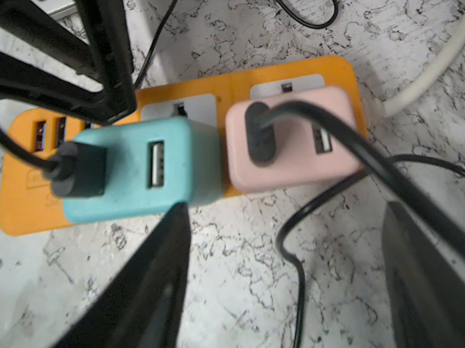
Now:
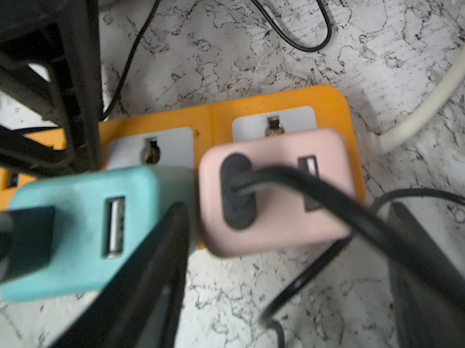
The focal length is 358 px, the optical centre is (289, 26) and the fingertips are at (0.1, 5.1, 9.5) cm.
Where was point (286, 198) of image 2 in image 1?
[300, 138]
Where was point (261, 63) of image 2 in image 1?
[273, 40]
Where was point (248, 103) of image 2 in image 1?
[263, 72]
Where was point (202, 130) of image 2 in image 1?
[224, 96]
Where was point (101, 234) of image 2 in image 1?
[145, 171]
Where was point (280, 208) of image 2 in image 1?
[296, 148]
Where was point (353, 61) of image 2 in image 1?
[359, 36]
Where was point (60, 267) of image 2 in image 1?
[113, 195]
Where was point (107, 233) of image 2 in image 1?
[150, 170]
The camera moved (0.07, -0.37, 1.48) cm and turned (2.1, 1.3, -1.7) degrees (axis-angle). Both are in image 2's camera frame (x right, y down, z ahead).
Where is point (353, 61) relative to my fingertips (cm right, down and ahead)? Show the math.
In image 1: (359, 36)
Lens distortion: small, but non-square pixels can throw off triangulation
Depth ≈ 18.6 cm
Right of the camera = (x - centre x) * depth / focal length = (353 - 289) * 18.6 / 358 = 3.3 cm
Down from the camera = (y - centre y) * depth / focal length = (61 - 26) * 18.6 / 358 = 1.8 cm
From the fingertips = (right, down, depth) - fingertips = (3.3, 1.8, 18.6) - (0.1, 5.1, 9.5) = (3.2, -3.3, 9.1) cm
Between the fingers? no
